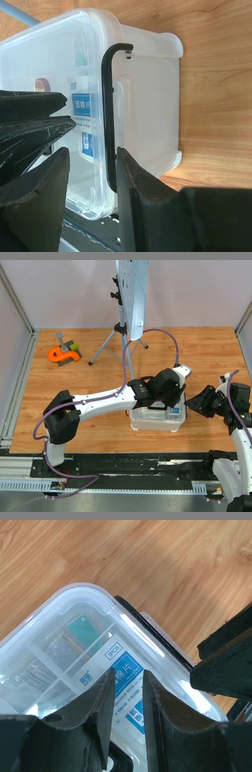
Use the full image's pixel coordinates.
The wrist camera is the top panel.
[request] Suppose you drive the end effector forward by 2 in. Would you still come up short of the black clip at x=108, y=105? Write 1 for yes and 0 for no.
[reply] 0
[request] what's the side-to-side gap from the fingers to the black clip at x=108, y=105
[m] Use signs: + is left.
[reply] -0.012
